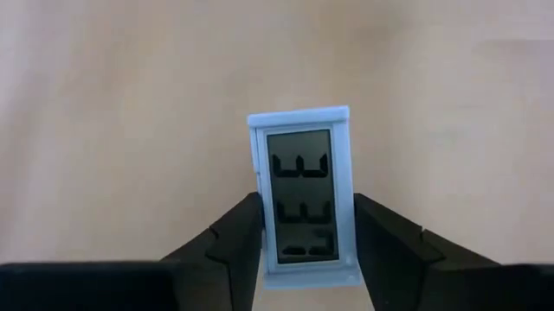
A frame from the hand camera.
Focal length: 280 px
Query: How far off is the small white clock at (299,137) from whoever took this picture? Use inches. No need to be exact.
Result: About 4 inches
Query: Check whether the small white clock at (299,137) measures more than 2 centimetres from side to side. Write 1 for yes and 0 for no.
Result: 1
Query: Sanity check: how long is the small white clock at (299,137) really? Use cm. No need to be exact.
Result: About 6 centimetres
